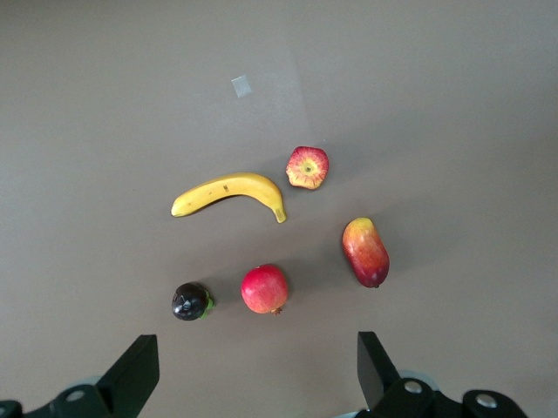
From where the picture was taken, the spot at (310,235) is about 23.2 inches away.
Straight-line distance, the spot at (310,235) to the spot at (352,222): 3.0 inches.
The spot at (96,285) has a depth from the camera of 23.6 inches.
Judging by eye, the spot at (23,360) is 24.5 inches from the camera.
